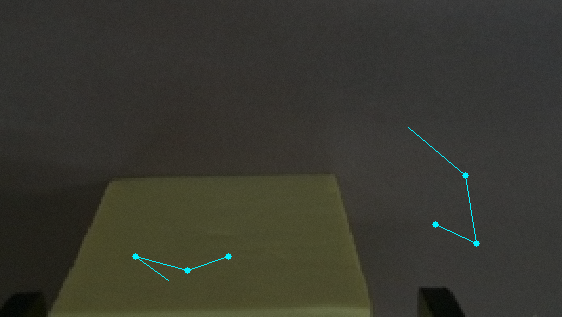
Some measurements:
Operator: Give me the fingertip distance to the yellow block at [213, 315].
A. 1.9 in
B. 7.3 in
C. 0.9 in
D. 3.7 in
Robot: A
